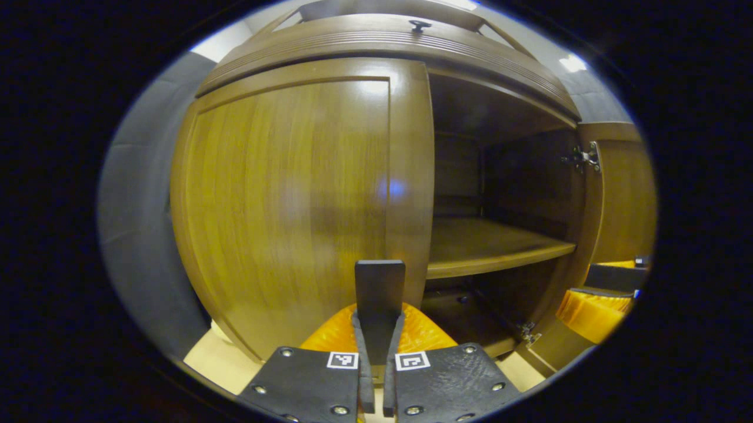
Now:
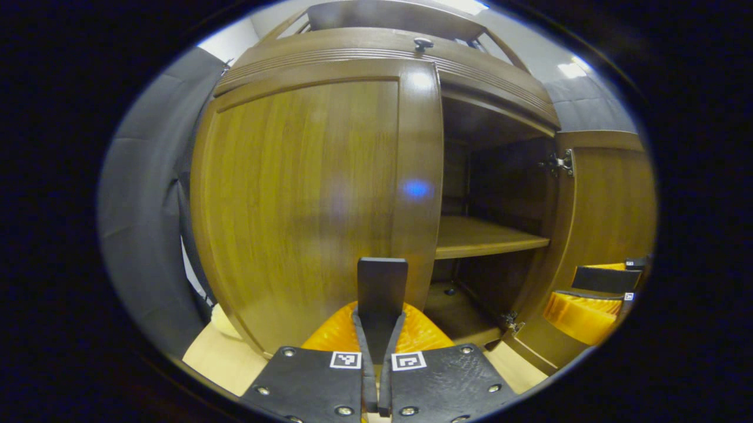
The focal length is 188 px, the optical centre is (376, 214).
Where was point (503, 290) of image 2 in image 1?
[521, 300]
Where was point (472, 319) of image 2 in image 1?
[484, 330]
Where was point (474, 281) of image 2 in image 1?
[490, 289]
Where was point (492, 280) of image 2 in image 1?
[510, 289]
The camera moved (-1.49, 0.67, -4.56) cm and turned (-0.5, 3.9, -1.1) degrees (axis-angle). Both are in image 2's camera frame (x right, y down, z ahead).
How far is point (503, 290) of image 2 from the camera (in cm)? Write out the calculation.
Same point in image 1: (521, 300)
Lens distortion: too large to triangulate
Depth by eye: about 34.9 cm
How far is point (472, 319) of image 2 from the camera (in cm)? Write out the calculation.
Same point in image 1: (484, 330)
Lens distortion: too large to triangulate
Depth by eye: about 38.7 cm
